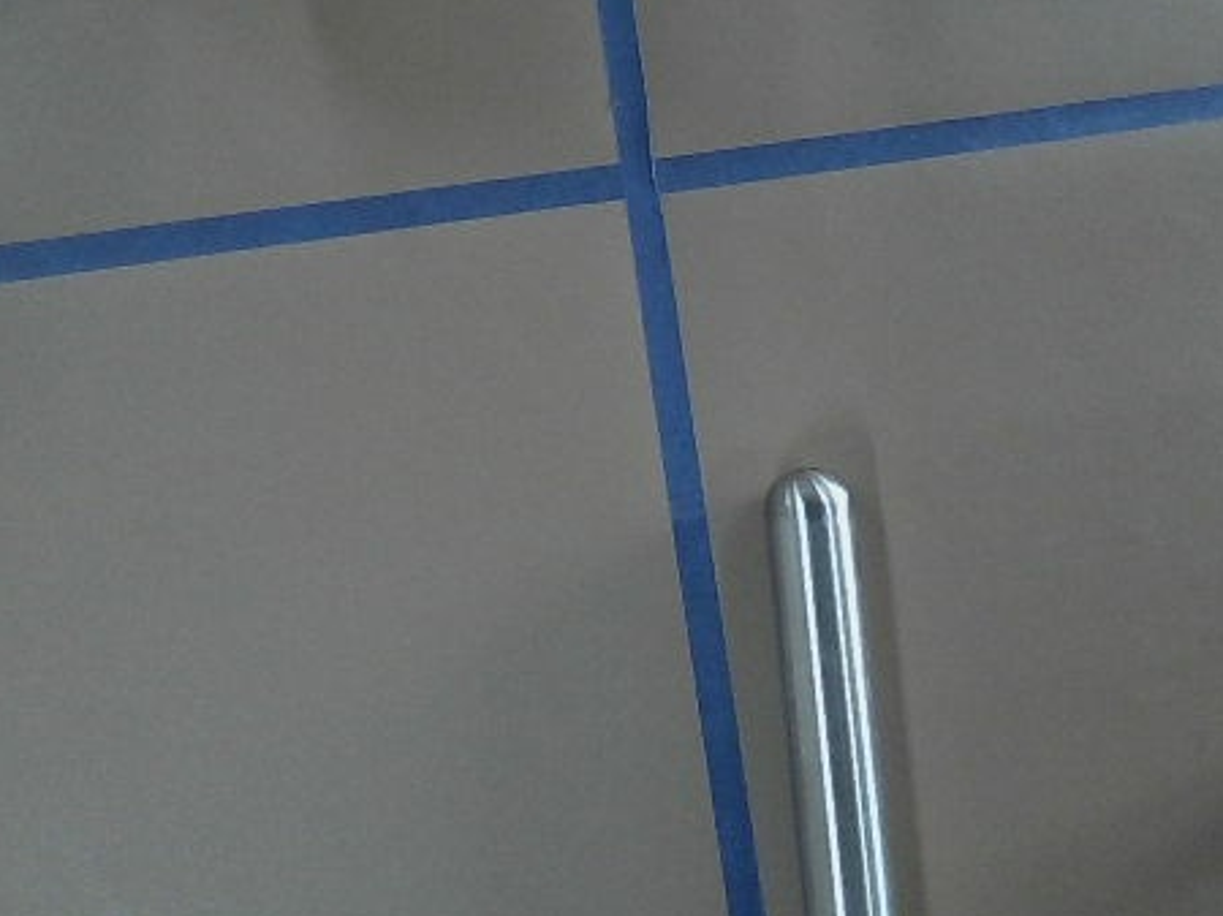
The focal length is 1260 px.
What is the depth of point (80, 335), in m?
0.327
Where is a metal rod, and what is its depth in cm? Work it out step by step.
Position in the image: (824, 650)
Edge pixels: (792, 728), (874, 720)
Apparent size = √((874 − 792)² + (728 − 720)²) = 82 px
Real size ≈ 2.2 cm
Depth = focal length × real size / apparent size = 1260 × 2.2 / 82 = 33.8 cm
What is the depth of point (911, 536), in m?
0.349
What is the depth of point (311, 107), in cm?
33.3
